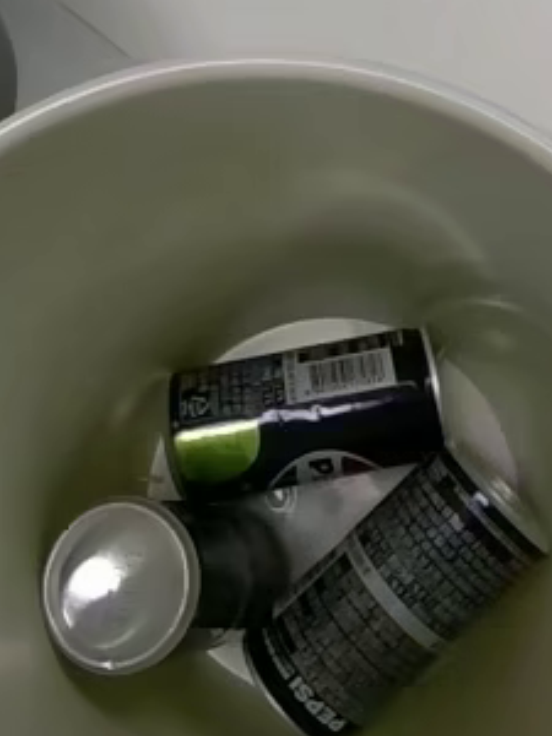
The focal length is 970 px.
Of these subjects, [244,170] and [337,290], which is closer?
[244,170]

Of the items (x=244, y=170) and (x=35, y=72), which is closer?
(x=244, y=170)

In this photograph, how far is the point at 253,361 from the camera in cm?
36.4

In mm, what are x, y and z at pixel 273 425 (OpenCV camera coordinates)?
(-1, 19, 352)

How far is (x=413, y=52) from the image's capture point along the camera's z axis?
0.421 m

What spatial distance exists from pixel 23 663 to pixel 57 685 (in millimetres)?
16

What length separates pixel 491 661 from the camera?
32.4 centimetres

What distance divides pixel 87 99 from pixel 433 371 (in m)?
0.187

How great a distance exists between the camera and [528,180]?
0.647 feet

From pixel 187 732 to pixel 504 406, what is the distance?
0.499 feet

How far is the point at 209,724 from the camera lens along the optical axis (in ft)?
1.101

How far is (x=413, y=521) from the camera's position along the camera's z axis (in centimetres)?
33.1

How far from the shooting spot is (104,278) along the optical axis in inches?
10.96

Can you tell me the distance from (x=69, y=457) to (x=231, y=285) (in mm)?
77

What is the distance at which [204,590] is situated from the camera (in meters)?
0.299

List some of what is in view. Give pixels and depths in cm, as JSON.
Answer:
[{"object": "gray patterned can", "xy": [396, 597], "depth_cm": 33.0}]

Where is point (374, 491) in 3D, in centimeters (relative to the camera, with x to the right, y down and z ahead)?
(3.8, 4.7, 38.5)

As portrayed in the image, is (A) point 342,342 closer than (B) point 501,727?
No
